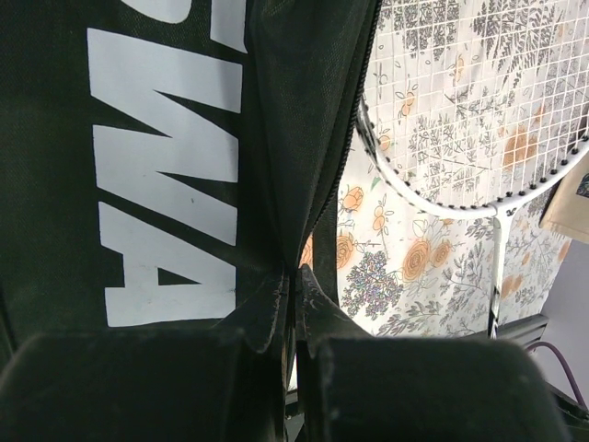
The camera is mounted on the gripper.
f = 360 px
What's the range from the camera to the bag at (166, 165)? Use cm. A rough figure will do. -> 16 centimeters
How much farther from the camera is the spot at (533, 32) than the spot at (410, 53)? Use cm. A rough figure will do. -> 9 centimeters
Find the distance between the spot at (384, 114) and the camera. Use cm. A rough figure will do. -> 24 centimeters
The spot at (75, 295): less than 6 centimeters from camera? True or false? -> False
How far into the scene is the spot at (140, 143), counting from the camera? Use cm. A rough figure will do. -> 15 centimeters
